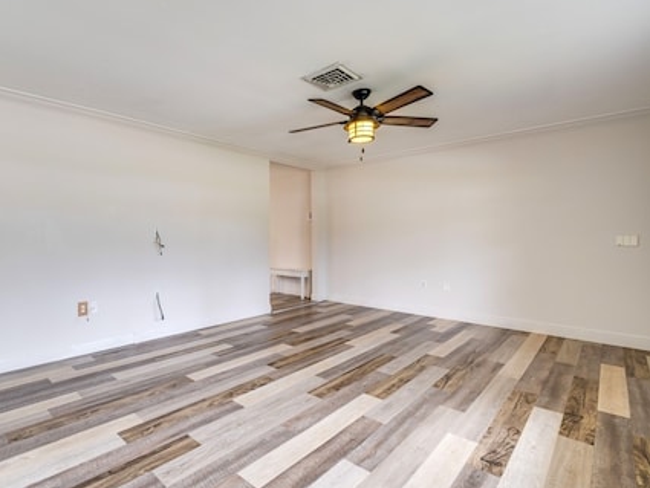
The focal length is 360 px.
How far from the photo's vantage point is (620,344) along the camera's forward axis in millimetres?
4495

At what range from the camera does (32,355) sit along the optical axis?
3.01 m

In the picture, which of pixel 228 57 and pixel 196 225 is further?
pixel 196 225

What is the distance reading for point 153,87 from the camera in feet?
9.48

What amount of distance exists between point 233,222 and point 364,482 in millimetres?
3826

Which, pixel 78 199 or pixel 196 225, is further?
pixel 196 225

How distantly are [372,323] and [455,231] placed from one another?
5.71 feet

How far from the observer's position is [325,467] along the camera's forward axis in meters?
1.96

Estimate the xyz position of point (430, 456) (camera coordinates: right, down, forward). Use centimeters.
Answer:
(55, 116, 215)

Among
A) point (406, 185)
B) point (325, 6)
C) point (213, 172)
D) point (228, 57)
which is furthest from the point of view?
point (406, 185)

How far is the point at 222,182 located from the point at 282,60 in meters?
2.59

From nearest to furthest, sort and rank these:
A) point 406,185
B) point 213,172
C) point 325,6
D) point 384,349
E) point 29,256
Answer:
point 325,6 → point 29,256 → point 384,349 → point 213,172 → point 406,185

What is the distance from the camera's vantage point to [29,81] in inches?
102

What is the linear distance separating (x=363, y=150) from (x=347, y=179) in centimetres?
109

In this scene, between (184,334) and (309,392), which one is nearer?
(309,392)

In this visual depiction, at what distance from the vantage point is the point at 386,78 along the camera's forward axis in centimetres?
298

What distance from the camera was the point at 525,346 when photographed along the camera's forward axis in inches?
170

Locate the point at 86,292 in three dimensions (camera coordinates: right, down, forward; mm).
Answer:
(-2471, 504, 3419)

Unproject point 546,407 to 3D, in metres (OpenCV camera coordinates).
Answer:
(1.49, 1.13, 2.84)

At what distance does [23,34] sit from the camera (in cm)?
200

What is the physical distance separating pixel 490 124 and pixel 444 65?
1.85 m

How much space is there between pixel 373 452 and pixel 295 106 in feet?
9.51

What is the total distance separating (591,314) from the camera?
465 cm
